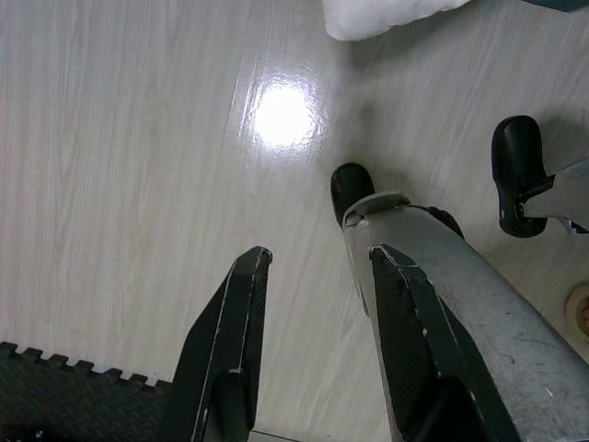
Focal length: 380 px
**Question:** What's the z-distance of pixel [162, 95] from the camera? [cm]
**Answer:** 64.4 cm

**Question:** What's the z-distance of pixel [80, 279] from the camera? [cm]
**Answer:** 74.0 cm

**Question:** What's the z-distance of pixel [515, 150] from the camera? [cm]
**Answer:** 56.4 cm

